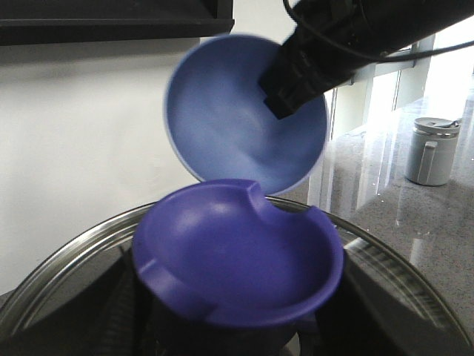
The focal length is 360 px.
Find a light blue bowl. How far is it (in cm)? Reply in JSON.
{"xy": [229, 125], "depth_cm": 35.6}
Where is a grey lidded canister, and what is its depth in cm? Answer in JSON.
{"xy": [431, 150], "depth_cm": 70.5}
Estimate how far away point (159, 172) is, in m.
0.587
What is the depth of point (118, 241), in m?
0.104
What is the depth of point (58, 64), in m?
0.430
